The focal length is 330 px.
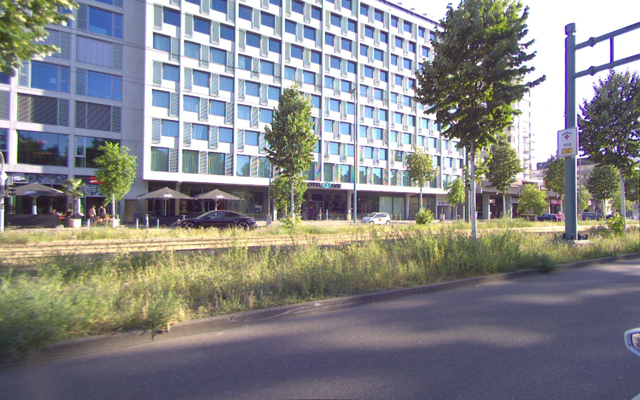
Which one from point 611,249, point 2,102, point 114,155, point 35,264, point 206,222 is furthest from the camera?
point 2,102

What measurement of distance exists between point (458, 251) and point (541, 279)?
66.8 inches

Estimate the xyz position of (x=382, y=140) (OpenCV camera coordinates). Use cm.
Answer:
(895, -883, 4865)

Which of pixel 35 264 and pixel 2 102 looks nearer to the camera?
pixel 35 264

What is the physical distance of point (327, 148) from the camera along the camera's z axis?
4381 centimetres

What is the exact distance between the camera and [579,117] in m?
14.8

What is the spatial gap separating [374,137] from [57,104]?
36.8 m

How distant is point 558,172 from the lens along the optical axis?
32.7 meters

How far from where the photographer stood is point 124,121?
33.6 meters

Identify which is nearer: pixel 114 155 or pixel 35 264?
pixel 35 264

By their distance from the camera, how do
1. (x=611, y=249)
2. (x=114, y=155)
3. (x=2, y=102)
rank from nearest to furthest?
(x=611, y=249) < (x=114, y=155) < (x=2, y=102)

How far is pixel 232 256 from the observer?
24.9 feet

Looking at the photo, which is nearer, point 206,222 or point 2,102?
point 206,222

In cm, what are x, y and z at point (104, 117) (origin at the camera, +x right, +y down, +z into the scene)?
(-2193, -823, 3295)

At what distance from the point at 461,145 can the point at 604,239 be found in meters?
7.00

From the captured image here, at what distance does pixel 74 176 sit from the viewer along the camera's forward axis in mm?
26863

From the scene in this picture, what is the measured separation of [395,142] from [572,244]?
42.0m

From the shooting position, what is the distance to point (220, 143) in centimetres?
3661

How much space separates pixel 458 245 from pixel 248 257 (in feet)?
16.3

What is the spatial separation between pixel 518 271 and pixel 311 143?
13.5 metres

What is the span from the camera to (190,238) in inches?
514

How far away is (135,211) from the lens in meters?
32.9

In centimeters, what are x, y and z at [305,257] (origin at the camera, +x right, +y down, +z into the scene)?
(-35, 106, 656)
